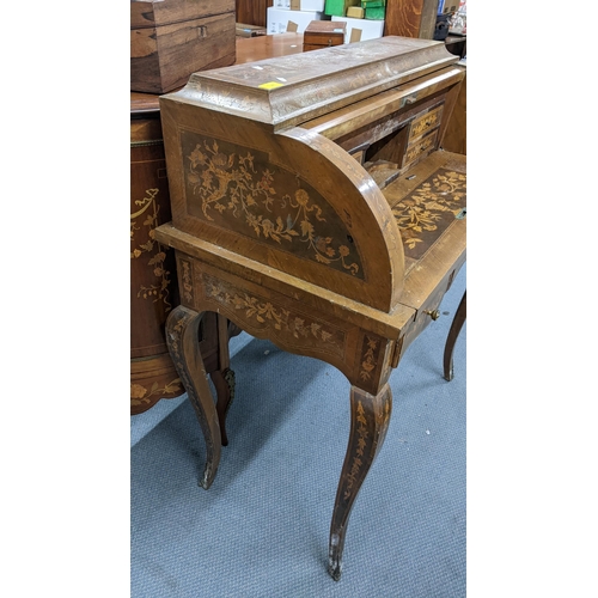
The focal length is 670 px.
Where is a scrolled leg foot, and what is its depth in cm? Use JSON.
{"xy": [357, 463], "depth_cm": 192.2}
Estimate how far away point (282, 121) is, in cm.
157.5
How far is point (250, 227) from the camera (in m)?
1.747
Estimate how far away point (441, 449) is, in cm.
271.6
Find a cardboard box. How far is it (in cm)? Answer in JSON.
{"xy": [291, 19], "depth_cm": 332.3}
